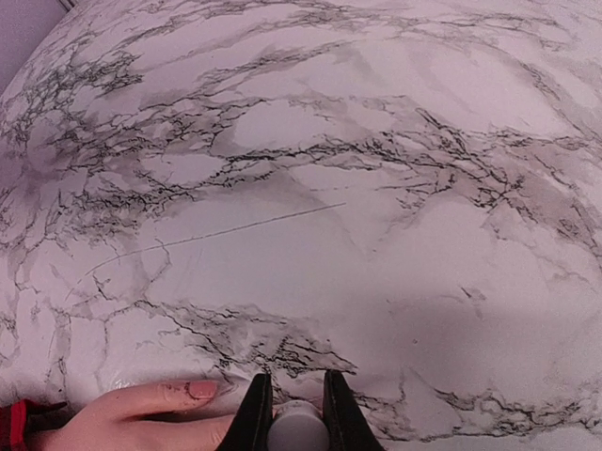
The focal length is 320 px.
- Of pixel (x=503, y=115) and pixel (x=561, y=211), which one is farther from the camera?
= pixel (x=503, y=115)
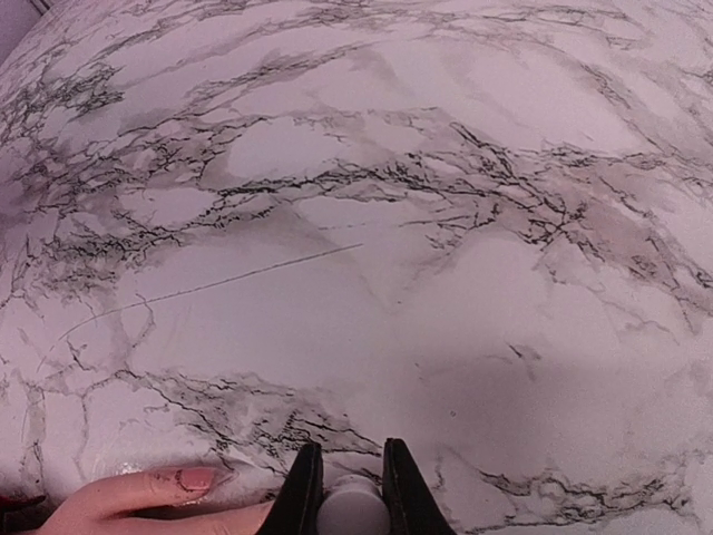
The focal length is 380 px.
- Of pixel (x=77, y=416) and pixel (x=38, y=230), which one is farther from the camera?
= pixel (x=38, y=230)
